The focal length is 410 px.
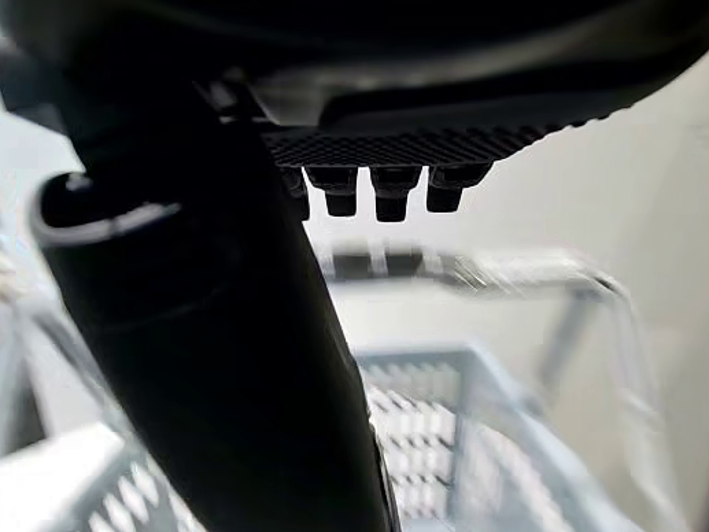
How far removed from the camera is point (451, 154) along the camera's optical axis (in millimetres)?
80

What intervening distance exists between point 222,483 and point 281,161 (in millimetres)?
58

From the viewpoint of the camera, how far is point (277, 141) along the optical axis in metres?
0.070

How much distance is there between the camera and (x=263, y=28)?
5.0cm

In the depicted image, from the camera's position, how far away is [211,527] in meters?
0.073

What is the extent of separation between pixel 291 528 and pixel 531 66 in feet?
0.273

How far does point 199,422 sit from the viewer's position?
0.063m

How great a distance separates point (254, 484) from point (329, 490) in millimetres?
13

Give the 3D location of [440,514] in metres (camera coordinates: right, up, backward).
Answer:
(0.086, -0.248, -0.398)

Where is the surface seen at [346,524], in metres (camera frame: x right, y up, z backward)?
(-0.002, -0.049, -0.076)

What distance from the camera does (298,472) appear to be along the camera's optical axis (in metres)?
0.069

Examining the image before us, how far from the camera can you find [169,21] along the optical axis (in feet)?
0.160

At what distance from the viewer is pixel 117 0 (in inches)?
1.85

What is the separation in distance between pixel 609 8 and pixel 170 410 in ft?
0.248

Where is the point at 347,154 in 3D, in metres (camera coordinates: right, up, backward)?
(-0.001, 0.021, -0.079)

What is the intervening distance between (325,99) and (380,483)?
72 millimetres

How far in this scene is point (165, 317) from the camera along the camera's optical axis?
2.23 inches

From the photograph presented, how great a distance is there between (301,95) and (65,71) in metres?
0.028
